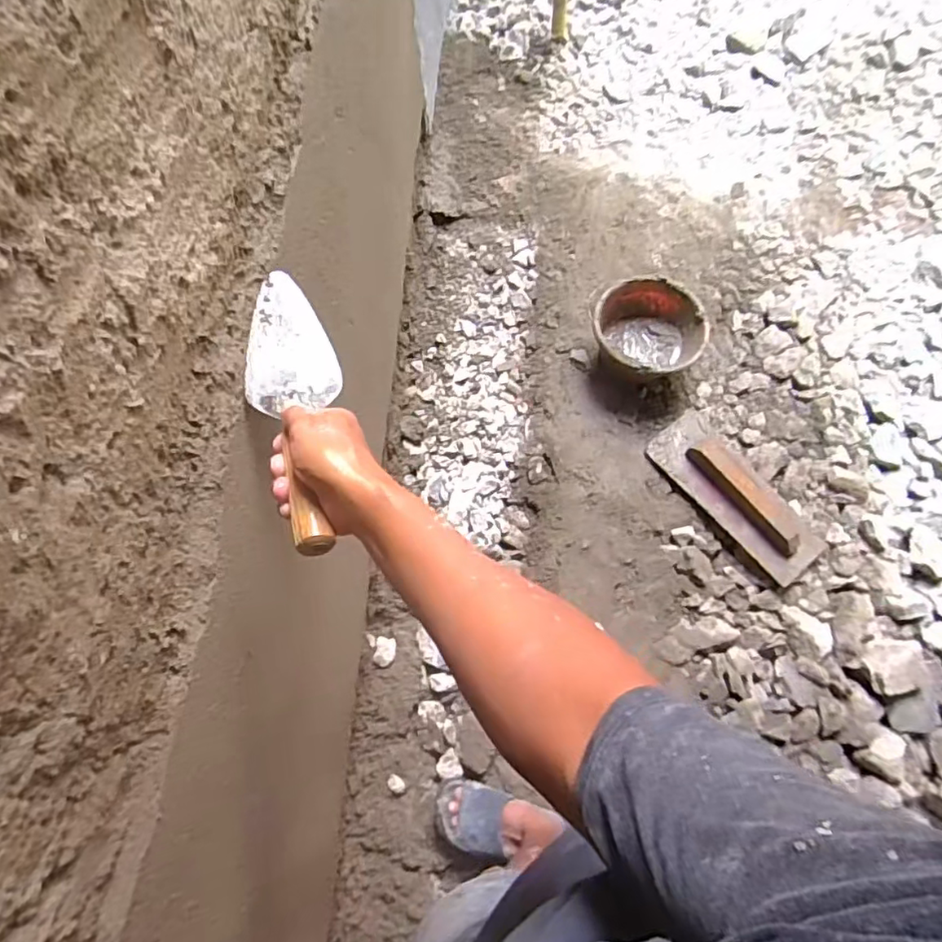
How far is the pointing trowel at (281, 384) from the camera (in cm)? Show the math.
Opposite edges: (295, 281), (295, 548)
Physical size: about 24.9 cm
Size in the image = 548 - 281 = 267 px
Focal length: about 590 px
Distance = focal length * physical size / size in the image = 590 * 24.9 / 267 = 55.0 cm
